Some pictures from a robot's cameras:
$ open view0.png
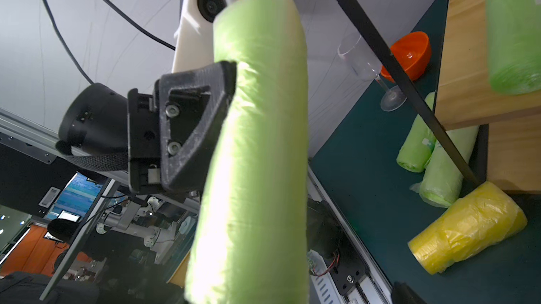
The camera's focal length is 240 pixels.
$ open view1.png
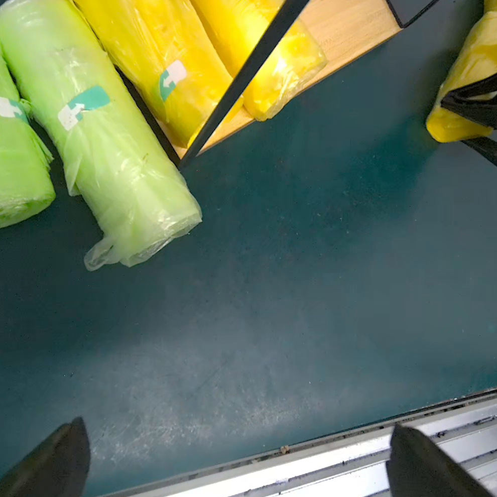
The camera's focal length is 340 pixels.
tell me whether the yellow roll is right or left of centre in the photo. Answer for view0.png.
right

